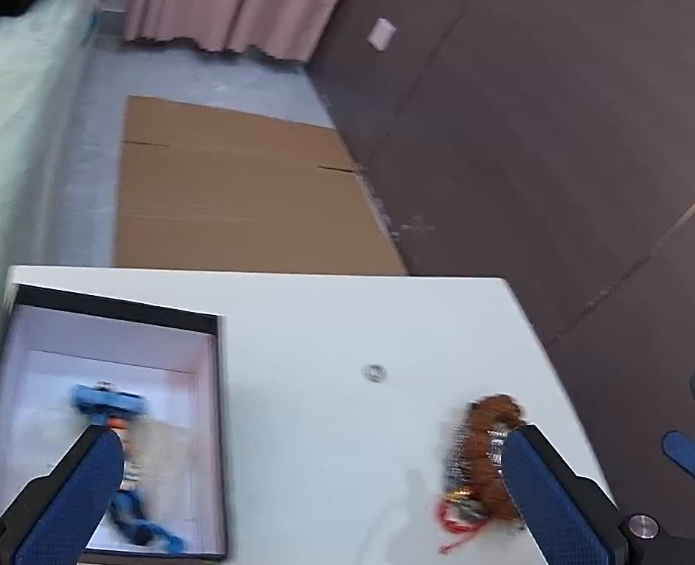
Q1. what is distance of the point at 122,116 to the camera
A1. Approximately 1059 mm

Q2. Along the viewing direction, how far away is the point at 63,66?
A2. Approximately 456 mm

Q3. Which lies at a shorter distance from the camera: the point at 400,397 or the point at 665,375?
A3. The point at 400,397

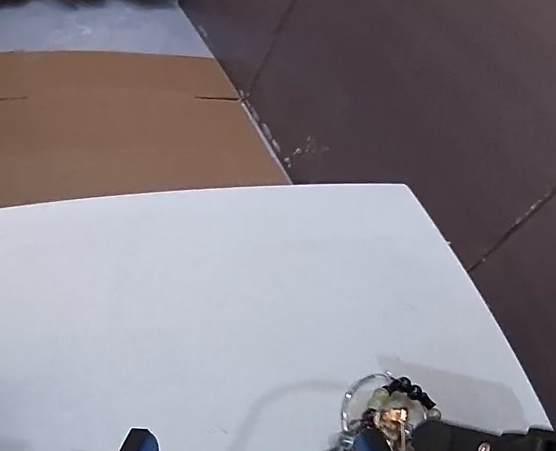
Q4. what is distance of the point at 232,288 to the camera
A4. Approximately 220 mm

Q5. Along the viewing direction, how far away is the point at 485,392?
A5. Approximately 244 mm

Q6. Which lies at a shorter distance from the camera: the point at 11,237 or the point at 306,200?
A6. The point at 11,237

